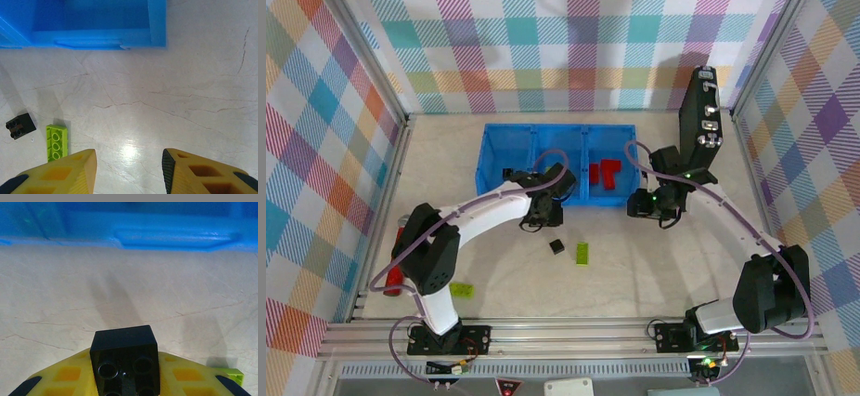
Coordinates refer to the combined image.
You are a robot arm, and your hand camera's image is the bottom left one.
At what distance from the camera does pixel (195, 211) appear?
Approximately 13.7 cm
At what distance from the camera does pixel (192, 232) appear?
Approximately 9.3 cm
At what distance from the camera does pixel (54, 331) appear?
Approximately 15.6 cm
